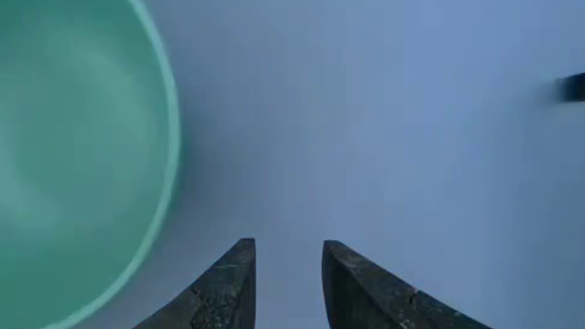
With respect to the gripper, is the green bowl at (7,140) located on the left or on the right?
Relative to the end effector, the green bowl at (7,140) falls on the left.

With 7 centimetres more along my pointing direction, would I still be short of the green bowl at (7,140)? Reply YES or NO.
YES

